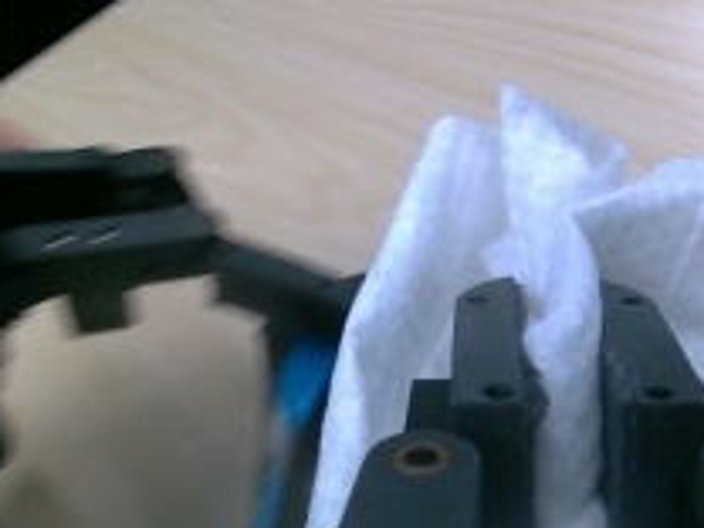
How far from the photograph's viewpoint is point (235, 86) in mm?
415

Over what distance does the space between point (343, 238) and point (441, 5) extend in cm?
16.3

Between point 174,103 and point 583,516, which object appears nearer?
point 583,516

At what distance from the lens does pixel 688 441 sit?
0.065m

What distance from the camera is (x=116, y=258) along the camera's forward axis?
7.01 inches

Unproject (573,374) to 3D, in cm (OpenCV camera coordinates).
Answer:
(2.3, 1.1, 7.4)

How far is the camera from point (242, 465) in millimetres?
232

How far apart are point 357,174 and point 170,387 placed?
111mm

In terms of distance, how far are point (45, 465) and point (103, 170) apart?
12.6 centimetres

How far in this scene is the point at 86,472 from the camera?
0.863 ft

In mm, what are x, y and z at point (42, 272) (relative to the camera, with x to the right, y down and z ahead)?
(-65, 2, 171)

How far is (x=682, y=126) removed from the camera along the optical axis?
0.798 ft

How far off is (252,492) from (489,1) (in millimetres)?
259

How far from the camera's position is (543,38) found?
1.046ft

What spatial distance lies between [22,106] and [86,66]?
0.049 meters

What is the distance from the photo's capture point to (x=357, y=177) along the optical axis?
309 mm

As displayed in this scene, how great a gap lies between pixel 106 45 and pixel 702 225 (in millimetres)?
524

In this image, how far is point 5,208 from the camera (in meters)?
0.192

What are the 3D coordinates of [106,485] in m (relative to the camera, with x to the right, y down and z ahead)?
(-0.078, 0.073, 0.254)

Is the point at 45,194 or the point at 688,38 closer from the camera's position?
the point at 45,194

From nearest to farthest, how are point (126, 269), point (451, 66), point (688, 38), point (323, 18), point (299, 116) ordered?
point (126, 269), point (688, 38), point (451, 66), point (299, 116), point (323, 18)

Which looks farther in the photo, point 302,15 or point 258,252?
point 302,15

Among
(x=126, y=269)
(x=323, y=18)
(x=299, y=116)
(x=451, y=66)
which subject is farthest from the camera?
(x=323, y=18)
